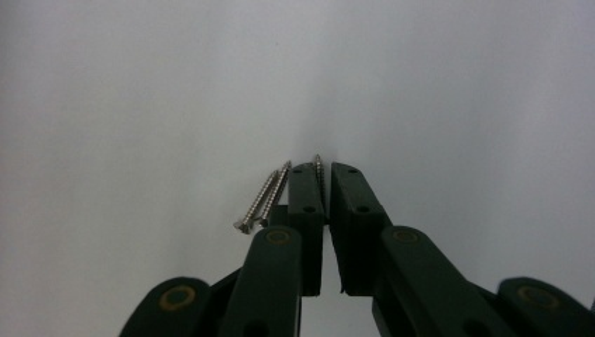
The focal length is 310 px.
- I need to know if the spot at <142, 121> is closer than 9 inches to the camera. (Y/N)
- Y
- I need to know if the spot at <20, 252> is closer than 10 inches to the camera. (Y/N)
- Y
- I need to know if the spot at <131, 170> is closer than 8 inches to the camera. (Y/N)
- Y
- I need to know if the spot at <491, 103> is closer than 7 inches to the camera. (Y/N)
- Y
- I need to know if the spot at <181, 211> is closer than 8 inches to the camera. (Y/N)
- Y
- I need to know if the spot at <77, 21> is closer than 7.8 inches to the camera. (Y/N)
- Y
